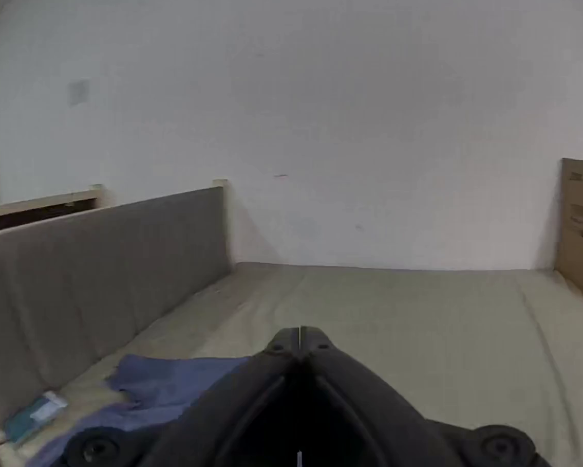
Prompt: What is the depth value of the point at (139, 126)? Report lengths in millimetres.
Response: 1340 mm.

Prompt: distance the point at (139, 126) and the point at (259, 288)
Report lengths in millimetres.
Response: 1057 mm.

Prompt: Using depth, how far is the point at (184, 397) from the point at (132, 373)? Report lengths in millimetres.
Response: 150 mm.

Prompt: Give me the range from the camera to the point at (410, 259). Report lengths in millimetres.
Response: 1158 mm.

